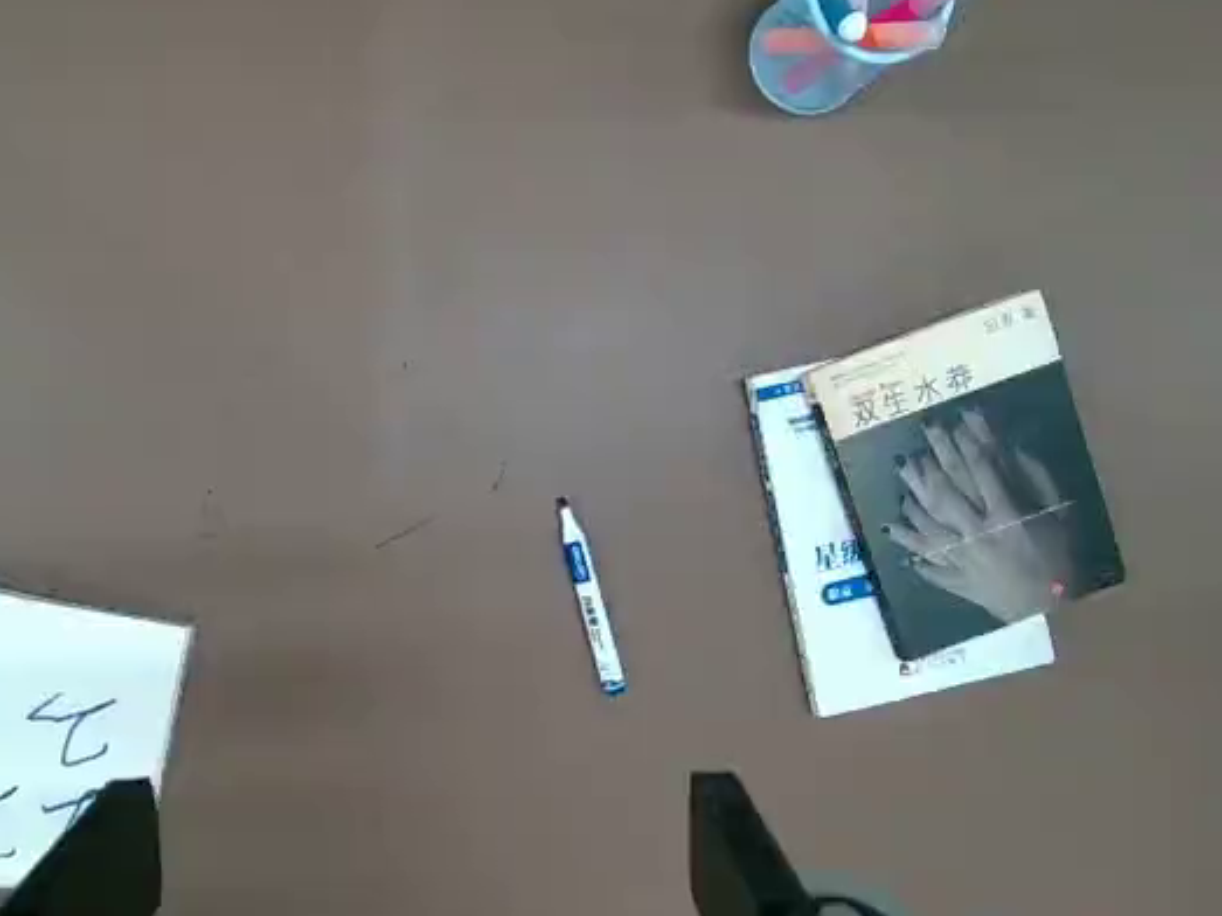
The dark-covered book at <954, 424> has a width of 162 millimetres.
